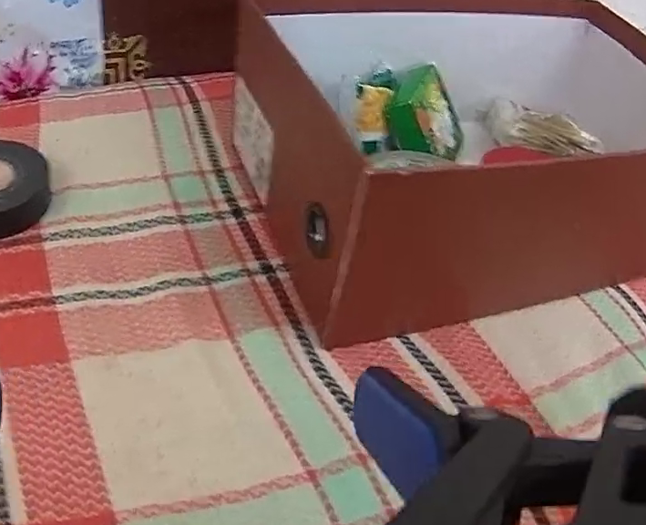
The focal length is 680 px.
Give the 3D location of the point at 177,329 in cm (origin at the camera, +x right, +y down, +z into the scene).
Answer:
(-6.4, 3.0, 29.7)

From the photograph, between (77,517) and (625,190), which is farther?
(625,190)

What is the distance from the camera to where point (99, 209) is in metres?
0.35

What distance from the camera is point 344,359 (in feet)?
0.99

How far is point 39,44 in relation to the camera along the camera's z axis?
1.405ft

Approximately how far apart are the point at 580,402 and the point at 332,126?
0.559 feet

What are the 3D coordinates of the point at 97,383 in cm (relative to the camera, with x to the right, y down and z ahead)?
(-9.1, 5.0, 26.4)

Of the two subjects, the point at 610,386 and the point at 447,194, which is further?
the point at 610,386

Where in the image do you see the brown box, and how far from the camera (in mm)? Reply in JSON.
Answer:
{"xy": [539, 234], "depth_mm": 300}

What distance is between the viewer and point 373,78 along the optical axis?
40.0cm

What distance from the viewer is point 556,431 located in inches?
11.13

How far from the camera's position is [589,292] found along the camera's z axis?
1.188 ft

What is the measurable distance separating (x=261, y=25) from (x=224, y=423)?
19.1 cm

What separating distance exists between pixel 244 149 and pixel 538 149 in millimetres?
192

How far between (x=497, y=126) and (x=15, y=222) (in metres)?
0.31

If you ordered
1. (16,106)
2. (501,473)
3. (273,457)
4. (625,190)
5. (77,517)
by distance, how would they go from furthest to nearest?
1. (16,106)
2. (625,190)
3. (273,457)
4. (77,517)
5. (501,473)

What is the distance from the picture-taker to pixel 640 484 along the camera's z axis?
90 mm

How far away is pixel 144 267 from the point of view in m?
0.32
